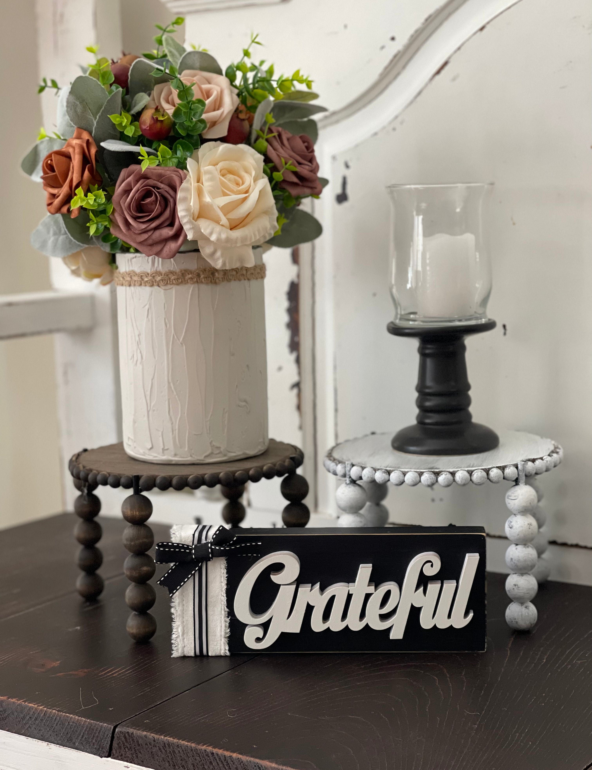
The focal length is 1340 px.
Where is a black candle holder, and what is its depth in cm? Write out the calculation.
Location: (443, 394)
Edge pixels: (439, 326), (446, 454)
Apparent size = √((446 − 439)² + (454 − 326)²) = 128 px
True size ≈ 11.1 cm
Depth = focal length × true size ÷ apparent size = 1340 × 11.1 ÷ 128 = 116.2 cm
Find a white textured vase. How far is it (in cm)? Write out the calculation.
Location: (192, 364)
Edge pixels: (179, 253), (204, 461)
Apparent size = √((204 − 179)² + (461 − 253)²) = 209 px
True size ≈ 17.9 cm
Depth = focal length × true size ÷ apparent size = 1340 × 17.9 ÷ 209 = 114.8 cm
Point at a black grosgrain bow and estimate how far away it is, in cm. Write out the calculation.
Location: (194, 557)
Edge pixels: (158, 580), (259, 544)
Apparent size = √((259 − 158)² + (580 − 544)²) = 107 px
True size ≈ 8.6 cm
Depth = focal length × true size ÷ apparent size = 1340 × 8.6 ÷ 107 = 107.7 cm
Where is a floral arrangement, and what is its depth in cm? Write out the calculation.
Location: (176, 160)
Edge pixels: (33, 178), (315, 137)
Apparent size = √((315 − 33)² + (178 − 137)²) = 285 px
True size ≈ 23.5 cm
Depth = focal length × true size ÷ apparent size = 1340 × 23.5 ÷ 285 = 110.5 cm
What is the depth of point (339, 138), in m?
1.316
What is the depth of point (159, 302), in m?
1.136
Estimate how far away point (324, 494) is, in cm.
138.1
